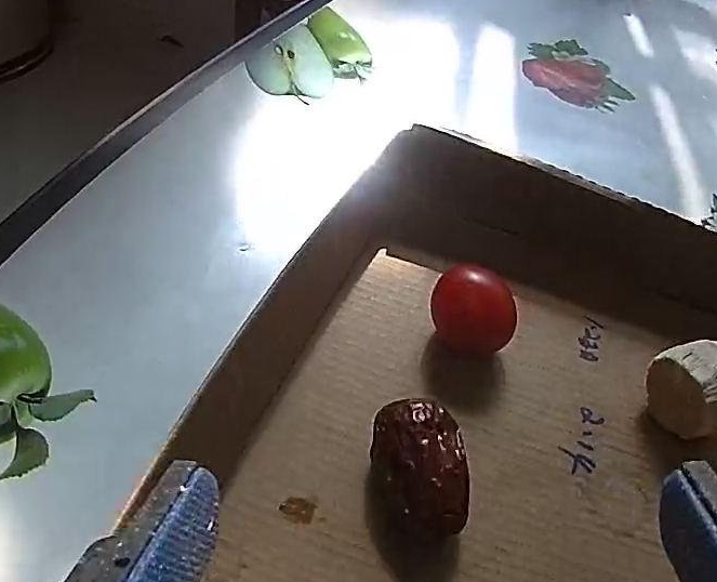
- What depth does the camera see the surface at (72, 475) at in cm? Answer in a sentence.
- The camera is 19.7 cm from the surface at (72, 475).
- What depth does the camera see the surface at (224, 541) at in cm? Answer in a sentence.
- The camera is 18.9 cm from the surface at (224, 541).
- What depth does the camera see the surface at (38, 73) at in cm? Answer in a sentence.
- The camera is 166.7 cm from the surface at (38, 73).
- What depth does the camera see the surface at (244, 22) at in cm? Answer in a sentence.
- The camera is 121.9 cm from the surface at (244, 22).
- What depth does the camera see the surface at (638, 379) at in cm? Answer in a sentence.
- The camera is 23.9 cm from the surface at (638, 379).
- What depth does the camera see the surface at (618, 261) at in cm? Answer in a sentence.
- The camera is 26.9 cm from the surface at (618, 261).
